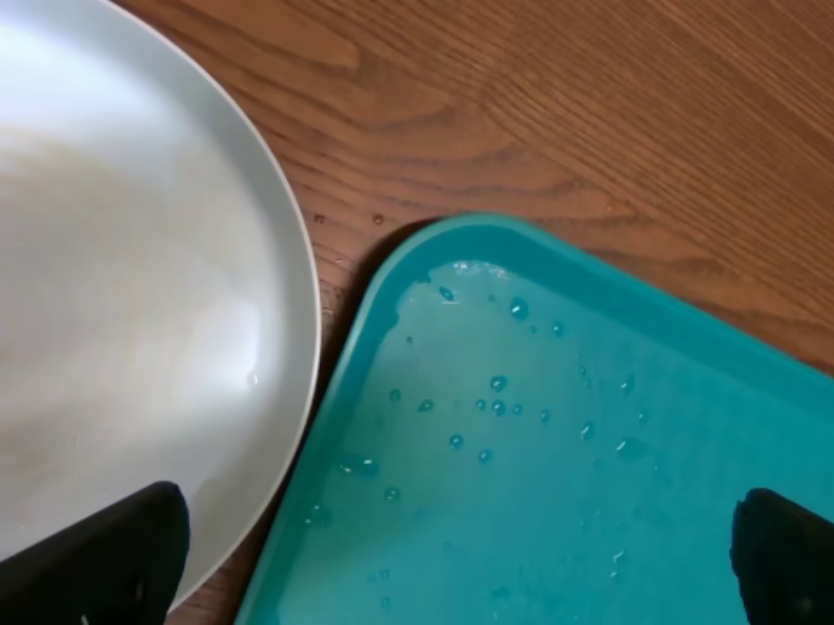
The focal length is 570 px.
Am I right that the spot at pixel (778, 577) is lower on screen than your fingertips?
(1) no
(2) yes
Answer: 2
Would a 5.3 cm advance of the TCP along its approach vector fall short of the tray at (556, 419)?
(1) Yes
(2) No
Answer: 1
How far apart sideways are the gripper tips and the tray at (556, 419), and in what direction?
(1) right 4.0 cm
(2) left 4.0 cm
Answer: 1
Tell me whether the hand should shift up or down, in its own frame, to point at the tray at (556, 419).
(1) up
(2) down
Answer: 2
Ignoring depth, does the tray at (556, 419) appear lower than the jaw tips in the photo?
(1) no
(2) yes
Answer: 1
